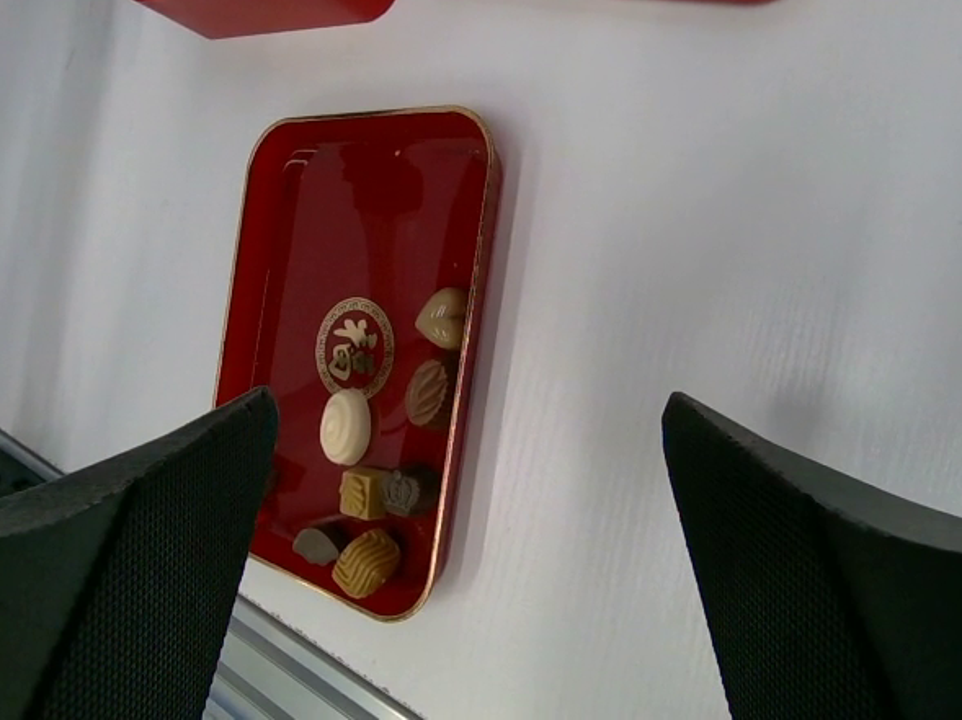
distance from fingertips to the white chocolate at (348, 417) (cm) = 18.3
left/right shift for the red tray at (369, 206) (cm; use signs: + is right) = -5.6
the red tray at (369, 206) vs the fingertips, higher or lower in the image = higher
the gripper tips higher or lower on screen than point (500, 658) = higher
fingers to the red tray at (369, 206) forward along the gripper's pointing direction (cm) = 18.2
